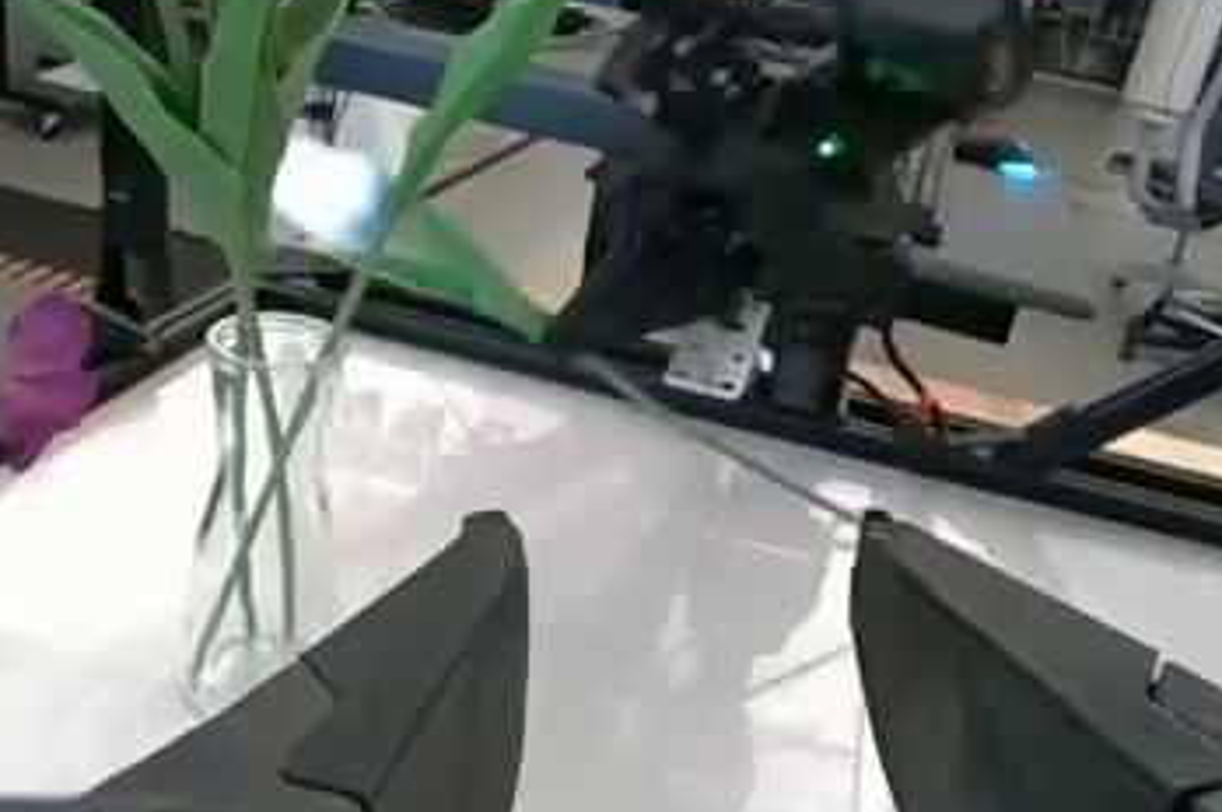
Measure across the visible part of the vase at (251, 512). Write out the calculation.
Real size ≈ 4.4 cm
Opposite edges: (205, 509), (330, 519)
Apparent size = √((330 - 205)² + (519 - 509)²) = 125 px
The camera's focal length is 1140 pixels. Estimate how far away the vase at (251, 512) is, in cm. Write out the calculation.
Depth = focal length · real size / apparent size = 1140 · 4.4 / 125 = 40.1 cm
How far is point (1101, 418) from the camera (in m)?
0.676
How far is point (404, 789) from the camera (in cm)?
6.3
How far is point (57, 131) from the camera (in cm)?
392.6
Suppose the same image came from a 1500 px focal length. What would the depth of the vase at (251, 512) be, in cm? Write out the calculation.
Depth = focal length · real size / apparent size = 1500 · 4.4 / 125 = 52.8 cm
